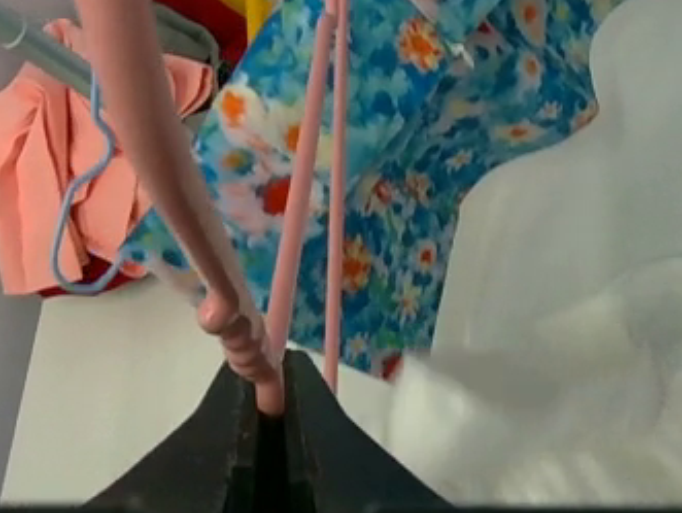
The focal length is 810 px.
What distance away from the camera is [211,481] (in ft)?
0.276

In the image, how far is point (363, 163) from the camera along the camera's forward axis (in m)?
0.405

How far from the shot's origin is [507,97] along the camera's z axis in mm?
510

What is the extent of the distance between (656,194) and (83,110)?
0.535 meters

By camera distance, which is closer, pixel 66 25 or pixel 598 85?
pixel 598 85

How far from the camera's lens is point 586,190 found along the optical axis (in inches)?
24.63

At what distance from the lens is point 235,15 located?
0.866m

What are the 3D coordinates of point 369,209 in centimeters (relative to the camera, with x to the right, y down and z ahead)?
(1.6, -2.7, 46.0)

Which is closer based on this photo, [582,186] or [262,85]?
[262,85]

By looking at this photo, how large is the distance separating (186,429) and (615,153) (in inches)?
22.72

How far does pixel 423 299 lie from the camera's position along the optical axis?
23.02 inches

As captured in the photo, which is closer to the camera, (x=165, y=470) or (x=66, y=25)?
(x=165, y=470)

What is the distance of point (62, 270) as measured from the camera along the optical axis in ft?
2.633

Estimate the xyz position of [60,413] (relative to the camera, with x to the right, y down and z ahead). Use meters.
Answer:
(-0.317, 0.177, 0.889)

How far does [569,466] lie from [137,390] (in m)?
0.476

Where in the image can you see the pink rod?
(139,64)

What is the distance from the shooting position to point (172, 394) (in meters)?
0.800

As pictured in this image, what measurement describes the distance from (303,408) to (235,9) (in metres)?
0.824
